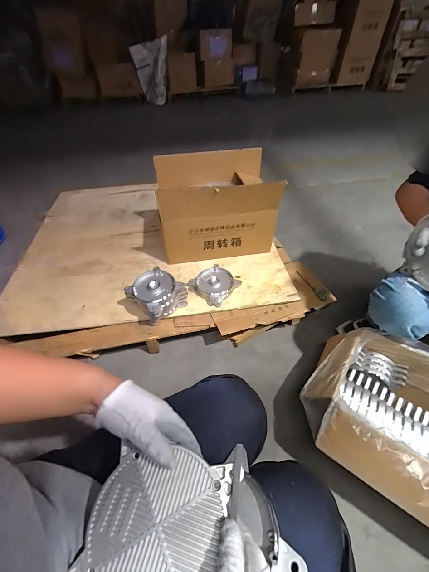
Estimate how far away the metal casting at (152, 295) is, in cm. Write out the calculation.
Edge pixels: (141, 274), (173, 312)
Physical size ≈ 16.7 cm
Size in pixels = √((173 - 141)² + (312 - 274)²) = 50 px
Focal length ≈ 250 px
Distance = focal length × physical size / size in pixels = 250 × 16.7 / 50 = 83.5 cm
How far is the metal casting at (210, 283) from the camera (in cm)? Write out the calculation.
Edge pixels: (199, 273), (229, 296)
Physical size ≈ 13.6 cm
Size in pixels = √((229 - 199)² + (296 - 273)²) = 38 px
Distance = focal length × physical size / size in pixels = 250 × 13.6 / 38 = 89.5 cm
